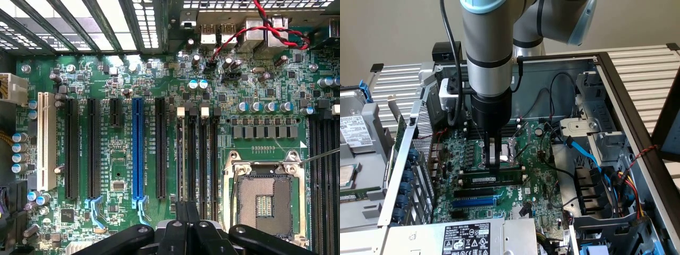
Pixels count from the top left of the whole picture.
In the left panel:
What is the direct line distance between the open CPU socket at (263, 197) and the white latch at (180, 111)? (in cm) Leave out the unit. 11.0
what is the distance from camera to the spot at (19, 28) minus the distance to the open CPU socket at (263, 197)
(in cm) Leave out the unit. -4.2
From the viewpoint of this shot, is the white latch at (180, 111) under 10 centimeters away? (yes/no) no
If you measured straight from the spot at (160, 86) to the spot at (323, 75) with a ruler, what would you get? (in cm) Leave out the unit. 15.5
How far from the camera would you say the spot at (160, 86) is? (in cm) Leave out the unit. 19.6
